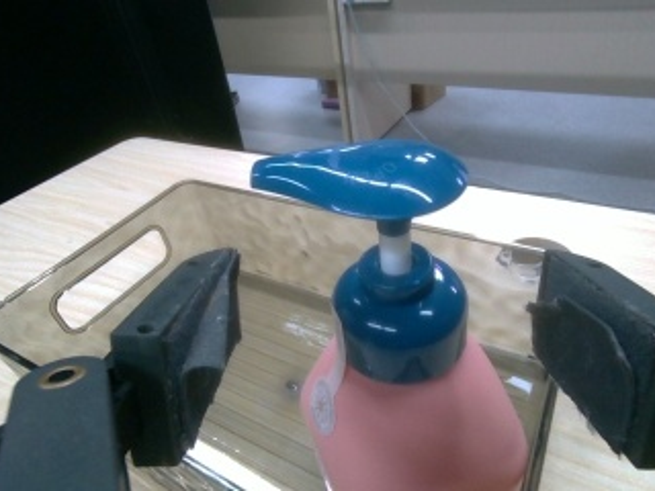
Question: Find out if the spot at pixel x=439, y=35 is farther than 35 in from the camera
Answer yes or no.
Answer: yes

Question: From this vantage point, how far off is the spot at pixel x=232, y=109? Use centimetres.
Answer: The range from the camera to the spot at pixel x=232, y=109 is 151.3 cm.

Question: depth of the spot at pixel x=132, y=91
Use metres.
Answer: Seen from the camera, the spot at pixel x=132, y=91 lies at a depth of 1.357 m.

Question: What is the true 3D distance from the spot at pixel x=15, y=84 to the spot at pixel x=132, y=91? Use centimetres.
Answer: In the real scene, the spot at pixel x=15, y=84 and the spot at pixel x=132, y=91 are separated by 34.6 cm, point to point.

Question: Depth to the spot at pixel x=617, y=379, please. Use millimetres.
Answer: Relative to the camera, the spot at pixel x=617, y=379 sits at a depth of 72 mm.

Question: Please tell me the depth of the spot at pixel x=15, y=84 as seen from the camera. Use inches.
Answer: The spot at pixel x=15, y=84 appears at a camera distance of 41.4 in.

